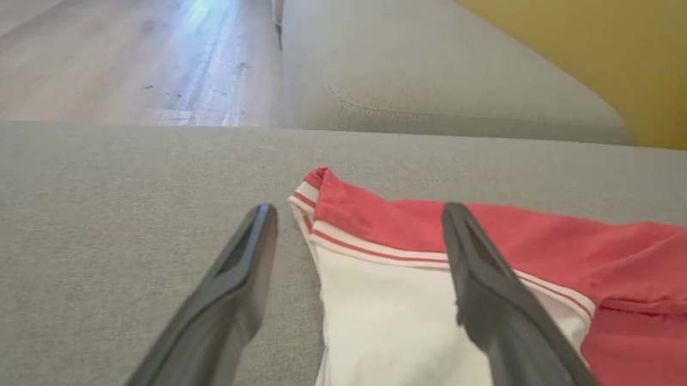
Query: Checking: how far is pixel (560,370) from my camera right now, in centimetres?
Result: Roughly 6.2cm.
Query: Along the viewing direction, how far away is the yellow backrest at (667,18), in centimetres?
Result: 68.4cm from the camera.
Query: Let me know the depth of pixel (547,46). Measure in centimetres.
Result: Pixel (547,46) sits about 98.6cm away.
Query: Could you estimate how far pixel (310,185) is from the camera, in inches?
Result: Its depth is about 11.0in.
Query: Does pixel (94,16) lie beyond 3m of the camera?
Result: no
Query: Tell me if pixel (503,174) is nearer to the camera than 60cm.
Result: yes
